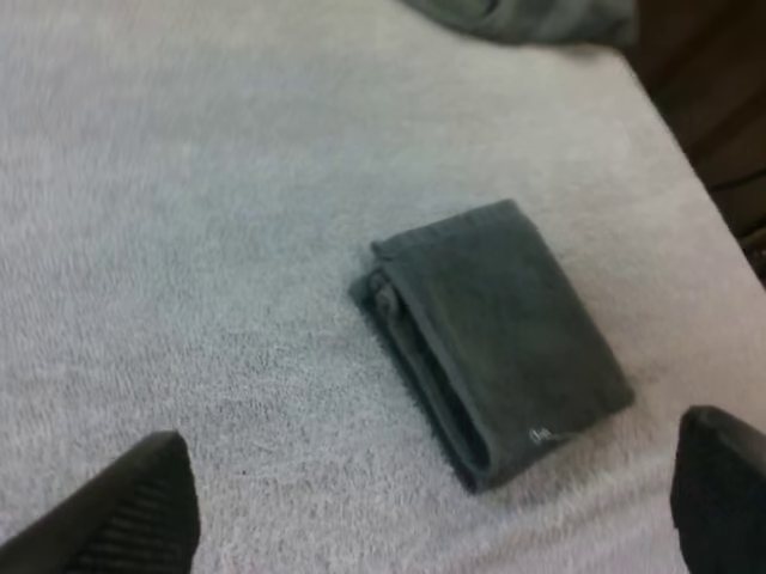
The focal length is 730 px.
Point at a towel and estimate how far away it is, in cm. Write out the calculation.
Location: (482, 319)
Endpoints: (426, 226), (553, 447)
Span in pixels = √((553 - 426)² + (447 - 226)²) = 255 px
Real span ≈ 14.6 cm
Distance from the camera = focal length · real span / span in pixels = 730 · 14.6 / 255 = 41.8 cm
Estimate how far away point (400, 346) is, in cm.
39.6
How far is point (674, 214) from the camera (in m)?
0.624
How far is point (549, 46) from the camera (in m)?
0.680
